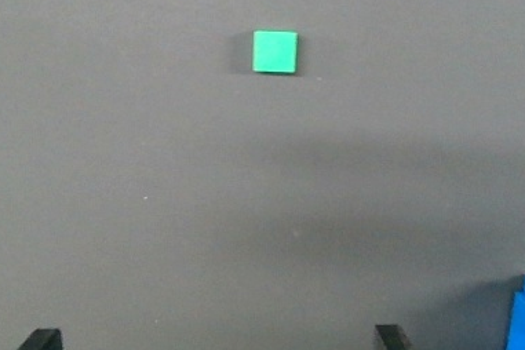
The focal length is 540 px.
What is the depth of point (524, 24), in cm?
49.6
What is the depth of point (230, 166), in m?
0.532
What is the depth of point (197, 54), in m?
0.503
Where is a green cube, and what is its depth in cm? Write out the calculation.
Location: (274, 47)
Opposite edges: (254, 51), (297, 53)
Size in pixels = sqrt((297 - 254)^2 + (53 - 51)^2) = 43 px
Real size ≈ 3.8 cm
Distance from the camera = focal length * real size / size in pixels = 540 * 3.8 / 43 = 47.7 cm
